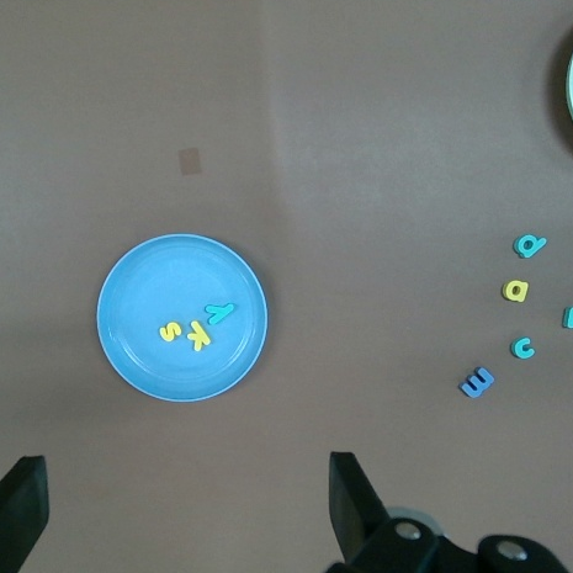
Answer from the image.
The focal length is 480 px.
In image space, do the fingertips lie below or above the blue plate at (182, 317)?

Below.

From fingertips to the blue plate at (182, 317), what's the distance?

~410 millimeters.

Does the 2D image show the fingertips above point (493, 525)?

Yes.

